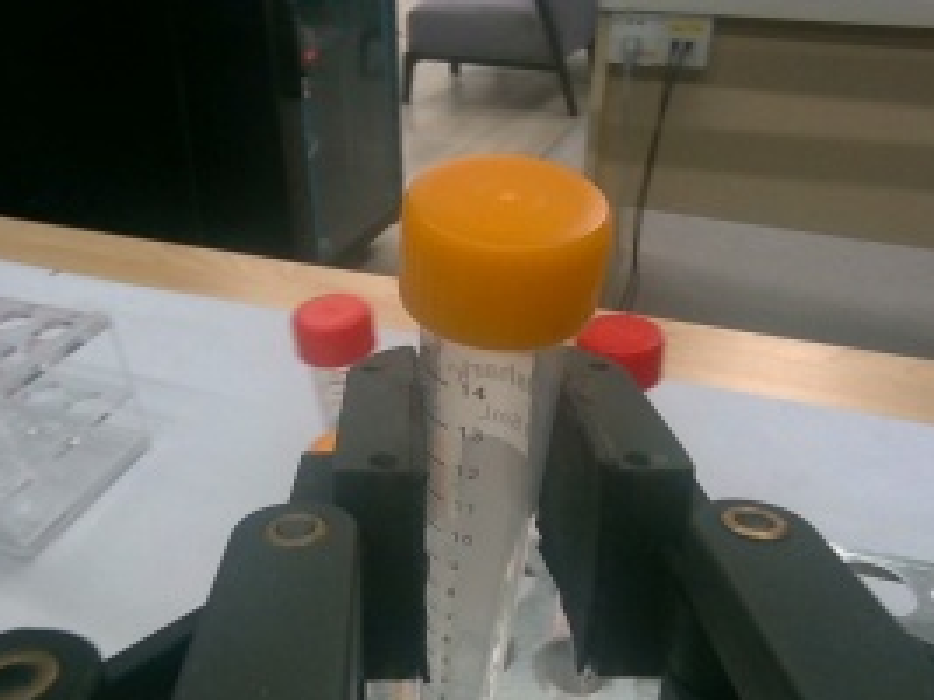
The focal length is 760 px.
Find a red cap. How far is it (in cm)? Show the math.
Position in the image: (330, 323)
Opposite edges: (295, 330), (372, 330)
Size in pixels = 372 - 295 = 77 px
Actual size ~ 1.9 cm
Depth = focal length * actual size / size in pixels = 760 * 1.9 / 77 = 18.8 cm
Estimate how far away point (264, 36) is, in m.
1.394
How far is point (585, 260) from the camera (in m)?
0.065
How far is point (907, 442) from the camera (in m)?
0.355
